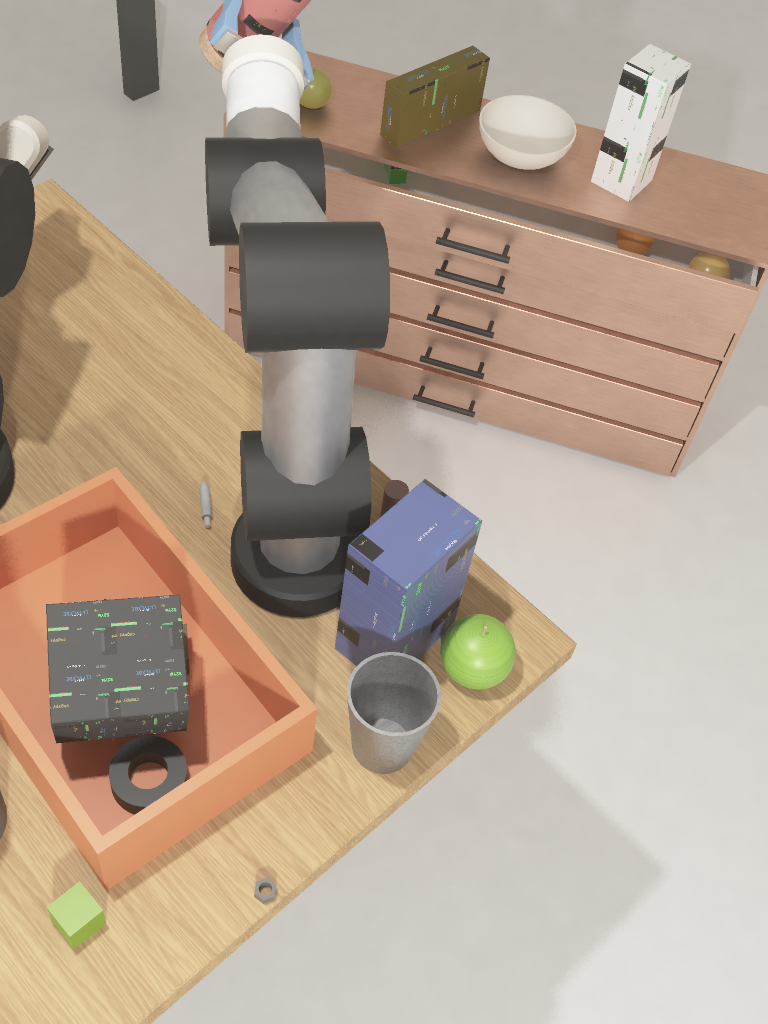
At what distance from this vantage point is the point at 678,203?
1901 millimetres

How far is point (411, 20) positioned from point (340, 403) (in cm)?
239.0

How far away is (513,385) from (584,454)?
0.201 m

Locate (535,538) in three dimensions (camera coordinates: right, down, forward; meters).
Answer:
(0.263, 0.046, 2.124)

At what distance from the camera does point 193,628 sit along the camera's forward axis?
1.091m

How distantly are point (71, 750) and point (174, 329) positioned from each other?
0.497 meters

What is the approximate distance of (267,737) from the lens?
956 mm

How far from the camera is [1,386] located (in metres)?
1.112

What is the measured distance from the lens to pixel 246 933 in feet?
3.109

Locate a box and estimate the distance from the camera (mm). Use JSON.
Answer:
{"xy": [406, 576], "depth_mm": 955}

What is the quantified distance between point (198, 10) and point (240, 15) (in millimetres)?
1933

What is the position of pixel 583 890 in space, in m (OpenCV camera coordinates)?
(0.286, 0.542, 1.753)

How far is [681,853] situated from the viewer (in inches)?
70.94

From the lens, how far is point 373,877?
68.26 inches

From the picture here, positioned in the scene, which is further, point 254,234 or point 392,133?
point 392,133

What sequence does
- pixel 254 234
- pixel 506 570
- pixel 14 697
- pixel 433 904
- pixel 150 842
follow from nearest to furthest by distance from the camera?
pixel 254 234
pixel 150 842
pixel 14 697
pixel 433 904
pixel 506 570

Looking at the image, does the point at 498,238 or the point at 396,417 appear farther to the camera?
the point at 396,417

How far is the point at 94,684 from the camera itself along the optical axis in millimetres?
938

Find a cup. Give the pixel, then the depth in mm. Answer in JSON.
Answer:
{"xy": [392, 707], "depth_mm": 1042}
